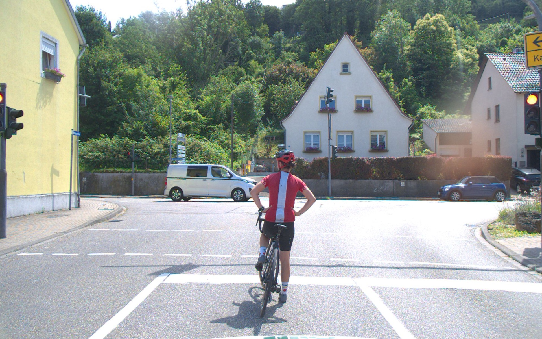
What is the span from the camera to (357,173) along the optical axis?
30239 mm

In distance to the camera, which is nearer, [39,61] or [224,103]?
[39,61]

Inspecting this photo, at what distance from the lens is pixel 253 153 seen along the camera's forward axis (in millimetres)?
50426

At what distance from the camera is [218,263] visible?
7.46m

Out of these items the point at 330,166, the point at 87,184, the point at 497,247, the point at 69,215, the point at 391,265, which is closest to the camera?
the point at 391,265

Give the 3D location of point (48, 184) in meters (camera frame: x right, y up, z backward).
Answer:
(-7.76, -0.57, -15.62)

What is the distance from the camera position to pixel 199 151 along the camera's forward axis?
35.7 meters

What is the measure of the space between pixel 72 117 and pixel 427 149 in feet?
124

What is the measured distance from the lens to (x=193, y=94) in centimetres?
6207

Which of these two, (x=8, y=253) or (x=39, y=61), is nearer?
(x=8, y=253)

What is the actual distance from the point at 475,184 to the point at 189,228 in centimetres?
1952

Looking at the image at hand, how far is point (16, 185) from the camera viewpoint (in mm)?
13746

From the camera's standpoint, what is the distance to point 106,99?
41.0 meters

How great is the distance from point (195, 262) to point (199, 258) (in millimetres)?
465

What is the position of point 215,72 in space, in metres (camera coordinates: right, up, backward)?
(-8.85, 13.34, -67.51)

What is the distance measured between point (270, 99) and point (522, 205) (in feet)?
180

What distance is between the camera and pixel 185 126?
44.6 meters

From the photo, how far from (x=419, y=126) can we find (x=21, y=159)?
53.7 meters

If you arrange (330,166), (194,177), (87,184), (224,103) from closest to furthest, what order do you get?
1. (194,177)
2. (330,166)
3. (87,184)
4. (224,103)

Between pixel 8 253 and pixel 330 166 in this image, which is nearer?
pixel 8 253

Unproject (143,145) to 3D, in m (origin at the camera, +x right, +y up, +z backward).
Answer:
(-9.90, 1.50, -34.10)

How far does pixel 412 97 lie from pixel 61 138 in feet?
190

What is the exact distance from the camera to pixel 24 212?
14153 mm
